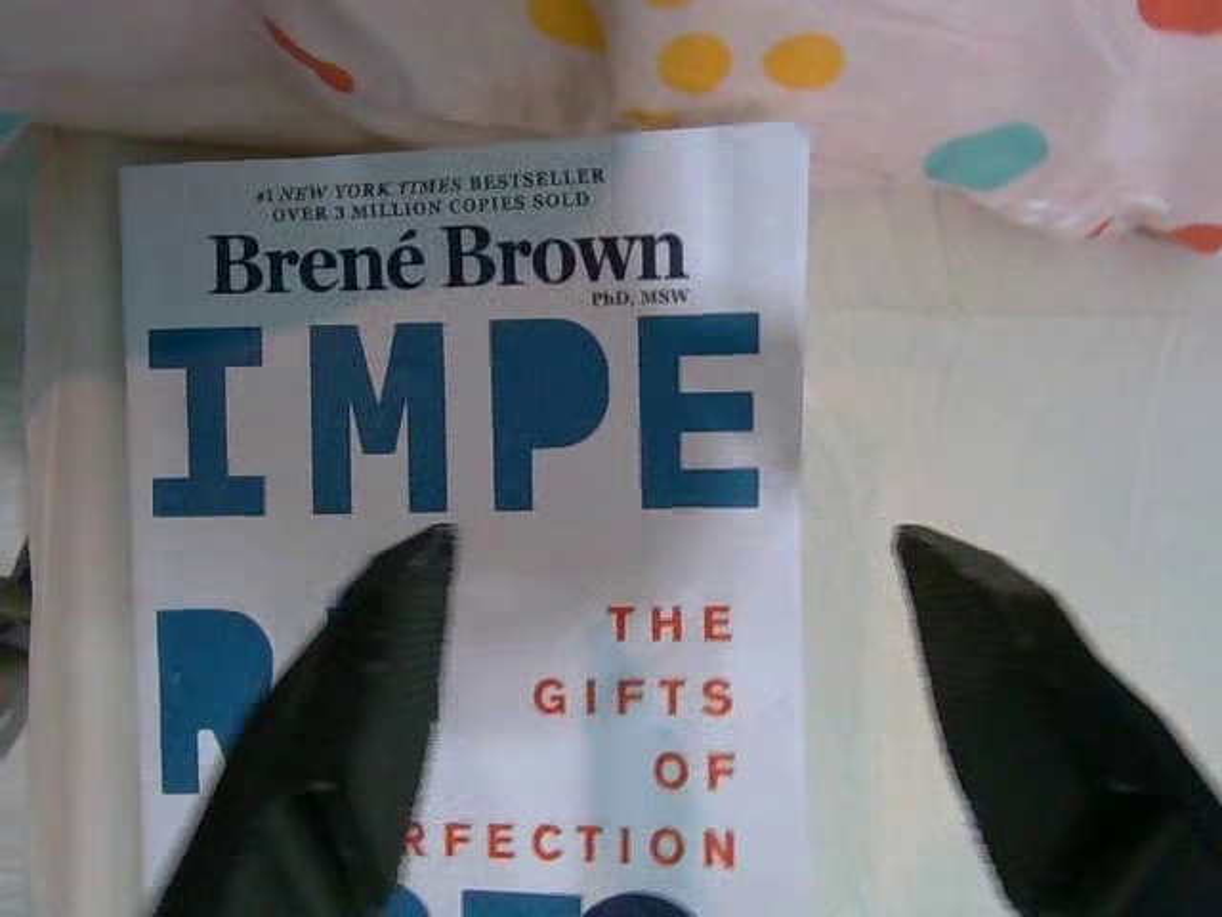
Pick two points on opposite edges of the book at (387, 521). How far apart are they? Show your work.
Actual size ≈ 14.7 cm
Edges: (133, 522), (799, 520)
Apparent size = √((799 − 133)² + (522 − 520)²) = 666 px
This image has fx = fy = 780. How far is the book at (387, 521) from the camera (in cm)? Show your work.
Distance = focal length × actual size ÷ apparent size = 780 × 14.7 ÷ 666 = 17.2 cm
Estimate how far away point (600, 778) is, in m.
0.17
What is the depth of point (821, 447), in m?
0.18
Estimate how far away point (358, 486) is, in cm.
16.4
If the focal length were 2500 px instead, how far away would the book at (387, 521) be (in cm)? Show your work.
Distance = focal length × actual size ÷ apparent size = 2500 × 14.7 ÷ 666 = 55.2 cm
